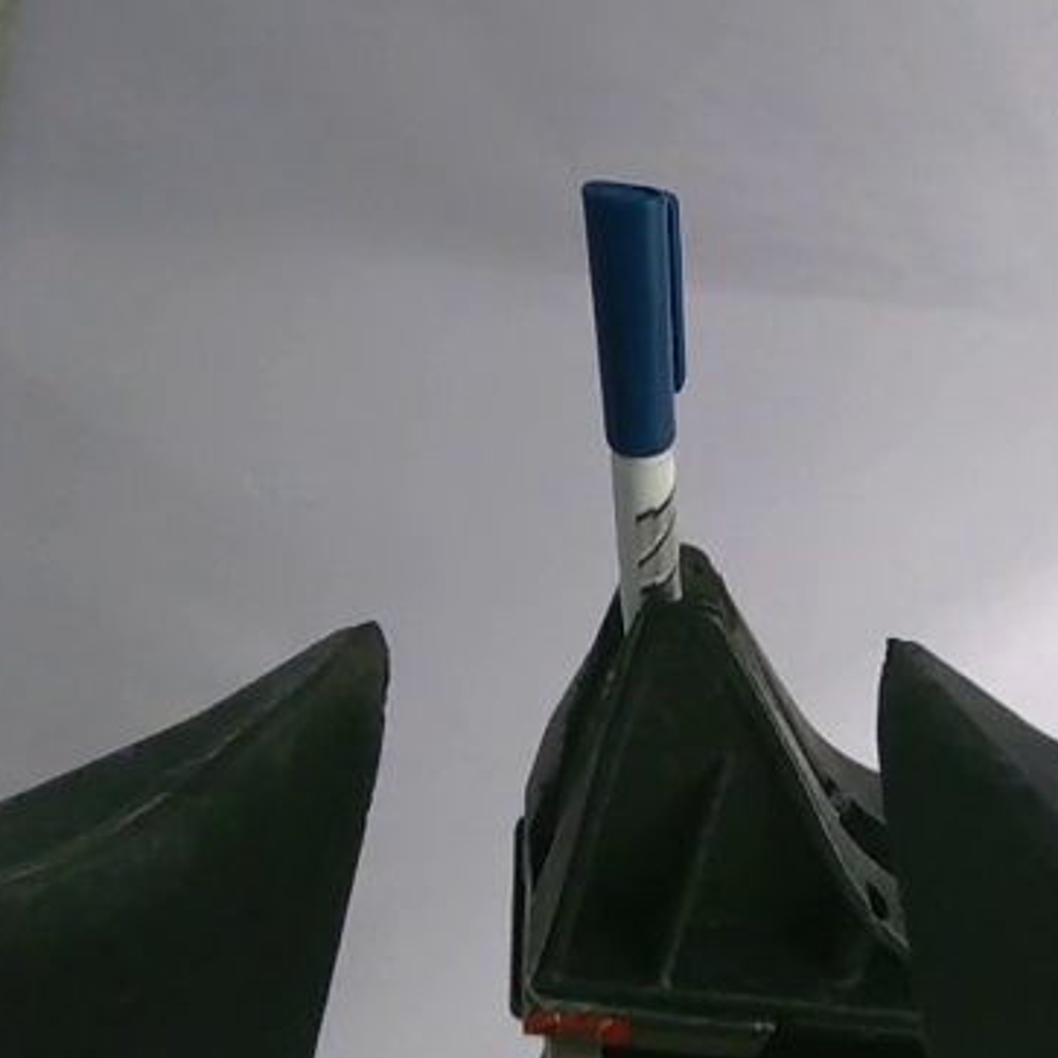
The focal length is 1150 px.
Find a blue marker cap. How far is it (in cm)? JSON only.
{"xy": [631, 220], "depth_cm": 15.3}
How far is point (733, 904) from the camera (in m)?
0.22
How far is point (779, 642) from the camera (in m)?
0.66
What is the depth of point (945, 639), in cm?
67.8
